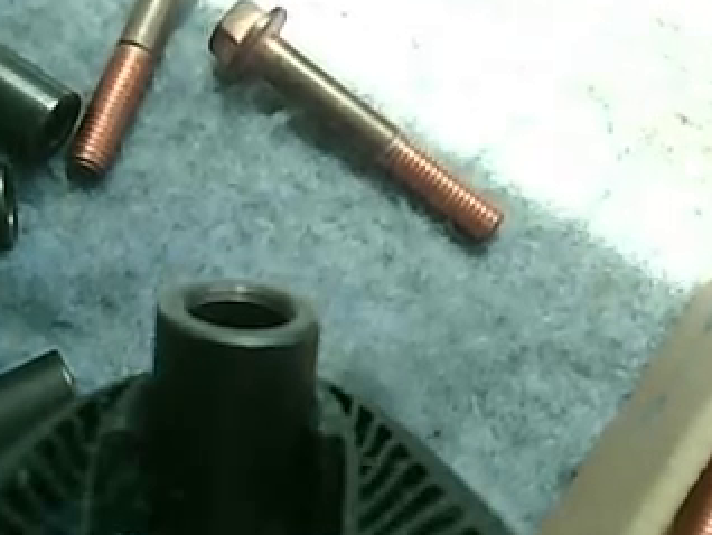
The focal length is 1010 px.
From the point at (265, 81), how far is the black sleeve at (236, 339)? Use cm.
about 12.5 cm
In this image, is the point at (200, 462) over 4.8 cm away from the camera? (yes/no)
yes
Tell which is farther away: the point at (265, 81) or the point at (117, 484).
the point at (265, 81)
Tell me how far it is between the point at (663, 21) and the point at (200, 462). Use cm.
about 18.6 cm
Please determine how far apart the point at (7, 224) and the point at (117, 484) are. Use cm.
about 9.7 cm
